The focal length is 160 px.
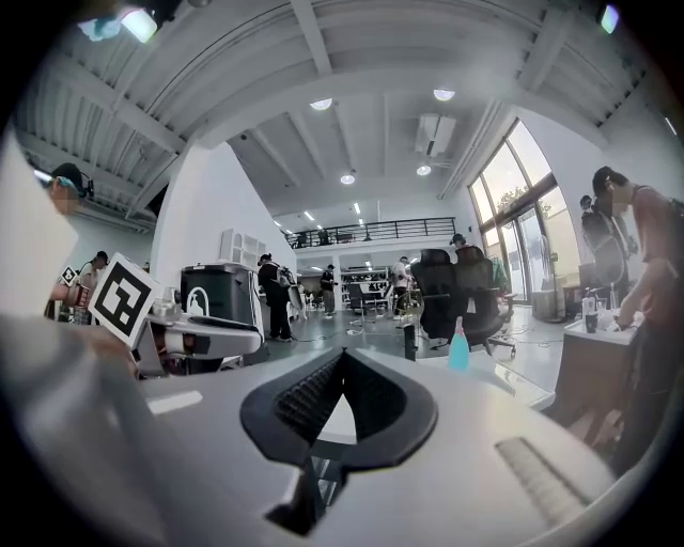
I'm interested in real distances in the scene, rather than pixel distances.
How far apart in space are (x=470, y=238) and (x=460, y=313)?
189.69 inches

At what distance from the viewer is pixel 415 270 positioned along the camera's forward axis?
55.28 inches

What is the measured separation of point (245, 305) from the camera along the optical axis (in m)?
1.31

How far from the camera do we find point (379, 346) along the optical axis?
209.3 centimetres

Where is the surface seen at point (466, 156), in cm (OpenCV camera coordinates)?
(367.0, -345.3, 359.3)

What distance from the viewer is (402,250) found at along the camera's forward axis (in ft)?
19.16

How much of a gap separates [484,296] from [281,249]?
4.37 metres

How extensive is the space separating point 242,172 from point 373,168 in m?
4.91

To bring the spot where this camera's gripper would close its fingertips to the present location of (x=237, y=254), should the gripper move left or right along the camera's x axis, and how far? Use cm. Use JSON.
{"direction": "left", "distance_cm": 185.4}

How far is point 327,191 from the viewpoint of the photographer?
21.082 feet

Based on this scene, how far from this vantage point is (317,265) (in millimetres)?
6742

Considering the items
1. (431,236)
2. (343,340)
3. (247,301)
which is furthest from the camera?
(431,236)

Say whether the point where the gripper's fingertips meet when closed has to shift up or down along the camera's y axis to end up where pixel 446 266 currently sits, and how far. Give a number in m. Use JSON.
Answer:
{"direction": "up", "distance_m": 0.089}

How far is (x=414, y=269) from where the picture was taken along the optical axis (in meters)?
1.41

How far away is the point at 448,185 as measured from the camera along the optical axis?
16.304ft

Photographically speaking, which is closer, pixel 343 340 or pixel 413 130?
pixel 343 340

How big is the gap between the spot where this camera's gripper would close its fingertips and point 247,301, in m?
1.57

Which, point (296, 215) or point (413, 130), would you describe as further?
point (296, 215)

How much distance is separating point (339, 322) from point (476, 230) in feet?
16.90

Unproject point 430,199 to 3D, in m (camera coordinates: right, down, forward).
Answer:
(3.524, -2.957, 5.956)

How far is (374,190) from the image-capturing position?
6.18 metres

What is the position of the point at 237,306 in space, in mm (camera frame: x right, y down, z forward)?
(-916, 307, 1208)

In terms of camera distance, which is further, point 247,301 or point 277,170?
point 277,170

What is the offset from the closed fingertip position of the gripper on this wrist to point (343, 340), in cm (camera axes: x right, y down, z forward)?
(-2.3, 106.8, 234.3)

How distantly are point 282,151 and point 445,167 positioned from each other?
5866 mm

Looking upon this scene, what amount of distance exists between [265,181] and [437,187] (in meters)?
7.27

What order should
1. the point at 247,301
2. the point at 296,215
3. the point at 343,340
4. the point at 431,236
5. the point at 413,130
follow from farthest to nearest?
the point at 296,215, the point at 431,236, the point at 413,130, the point at 343,340, the point at 247,301
